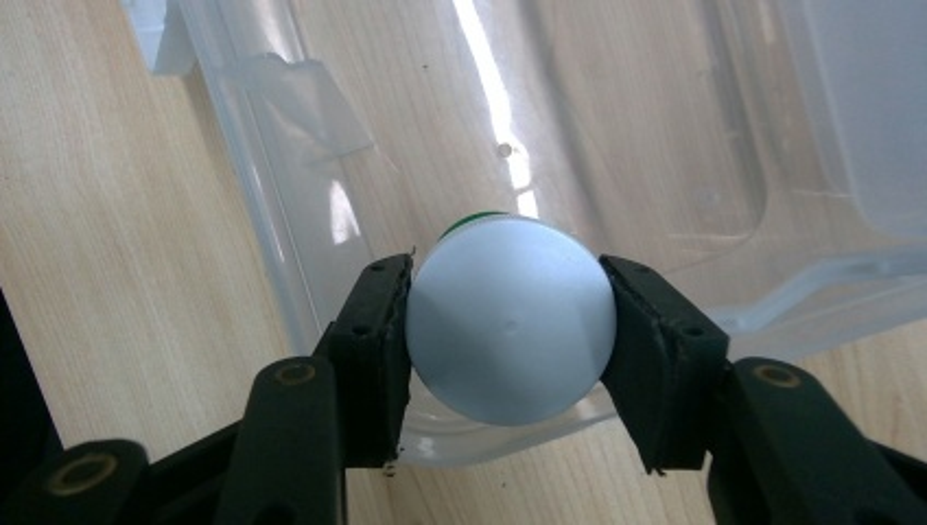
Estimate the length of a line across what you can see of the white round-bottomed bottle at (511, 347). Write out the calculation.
Real size ≈ 3.9 cm
Endpoints: (511, 215), (511, 425)
Size in the image = 425 - 215 = 210 px
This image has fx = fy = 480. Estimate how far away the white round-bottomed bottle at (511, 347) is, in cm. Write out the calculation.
Depth = focal length * real size / size in the image = 480 * 3.9 / 210 = 8.9 cm
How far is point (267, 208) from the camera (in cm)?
20.2
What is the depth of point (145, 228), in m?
0.20
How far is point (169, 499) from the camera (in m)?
0.06
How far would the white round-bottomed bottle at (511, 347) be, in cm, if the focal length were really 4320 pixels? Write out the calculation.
Depth = focal length * real size / size in the image = 4320 * 3.9 / 210 = 80.2 cm
